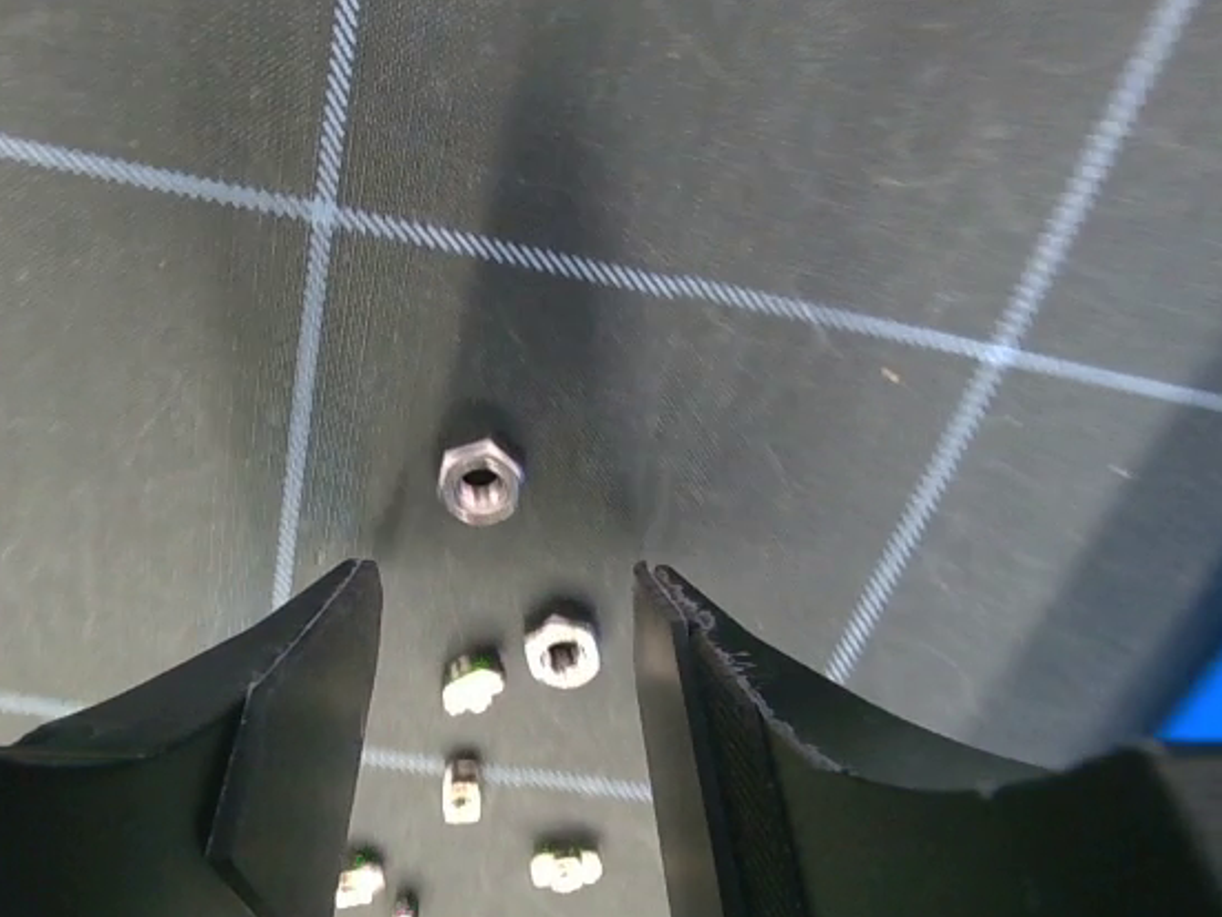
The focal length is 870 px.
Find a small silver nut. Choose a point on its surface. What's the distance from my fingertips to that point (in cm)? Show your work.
Where the fingertips would meet: at (502, 589), depth ~ 14.9 cm
Small silver nut: at (479, 479), depth ~ 14.8 cm
Forward = object depth - fingertip depth = 14.8 - 14.9 = -0.1 cm
Right of the fingertips ~ -0.4 cm
Down from the fingertips ~ -1.9 cm
Total distance = sqrt(forward**2 + right**2 + down**2) = sqrt((-0.1)**2 + (-0.4)**2 + (-1.9)**2) = 1.9 cm
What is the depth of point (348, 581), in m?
0.130
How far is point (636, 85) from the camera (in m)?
0.118
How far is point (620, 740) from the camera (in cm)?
17.9
